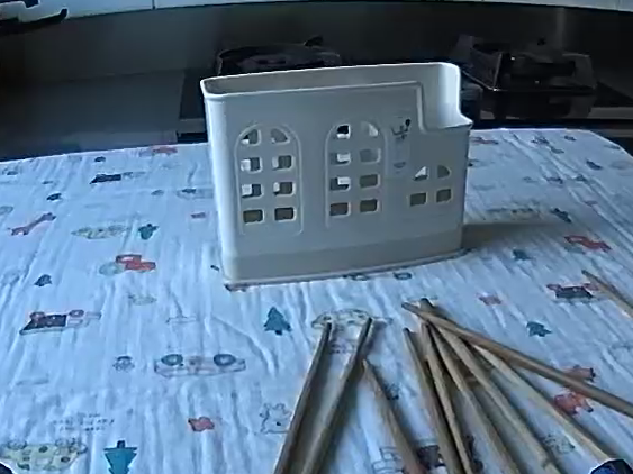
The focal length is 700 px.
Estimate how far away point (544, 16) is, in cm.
132.5
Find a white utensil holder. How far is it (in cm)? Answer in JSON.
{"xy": [341, 172], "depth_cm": 48.9}
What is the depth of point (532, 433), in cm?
35.9
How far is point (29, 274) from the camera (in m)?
0.54
